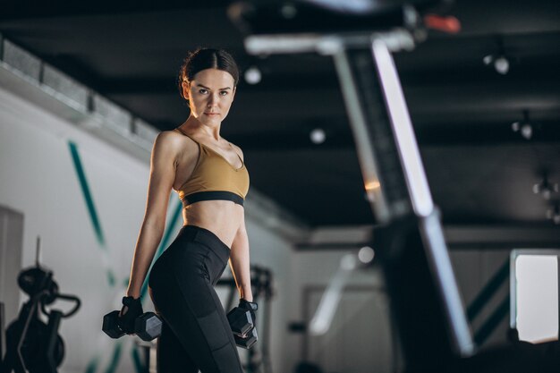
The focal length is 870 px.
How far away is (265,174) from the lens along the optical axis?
10.2 meters

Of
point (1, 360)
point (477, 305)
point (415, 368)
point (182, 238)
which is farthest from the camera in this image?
point (477, 305)

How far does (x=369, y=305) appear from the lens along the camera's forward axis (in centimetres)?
1427

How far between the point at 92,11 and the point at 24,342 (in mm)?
2020

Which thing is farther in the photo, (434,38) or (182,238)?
(434,38)

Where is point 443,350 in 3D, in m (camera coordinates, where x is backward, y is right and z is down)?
(-1.32, 0.25, 0.25)

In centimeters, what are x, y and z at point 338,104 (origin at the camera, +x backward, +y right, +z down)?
(-739, 50, -70)

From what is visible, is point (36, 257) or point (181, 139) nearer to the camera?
point (181, 139)

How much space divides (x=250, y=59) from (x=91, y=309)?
2.67 metres

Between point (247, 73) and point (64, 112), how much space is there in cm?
154

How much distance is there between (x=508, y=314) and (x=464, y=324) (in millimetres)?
12855

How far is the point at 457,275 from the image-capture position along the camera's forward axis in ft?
45.9

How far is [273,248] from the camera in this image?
13328mm

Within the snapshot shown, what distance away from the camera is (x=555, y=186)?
10.1 m

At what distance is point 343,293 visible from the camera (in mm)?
14219

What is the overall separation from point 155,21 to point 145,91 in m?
2.00

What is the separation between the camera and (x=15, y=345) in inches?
198

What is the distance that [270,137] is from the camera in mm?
8805

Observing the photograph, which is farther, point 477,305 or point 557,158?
point 477,305

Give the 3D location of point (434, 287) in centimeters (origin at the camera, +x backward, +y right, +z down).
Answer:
(-130, 23, 15)

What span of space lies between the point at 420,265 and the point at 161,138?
40.4 inches

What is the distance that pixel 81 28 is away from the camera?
5.40 meters

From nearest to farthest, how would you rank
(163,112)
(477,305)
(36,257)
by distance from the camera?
(36,257)
(163,112)
(477,305)
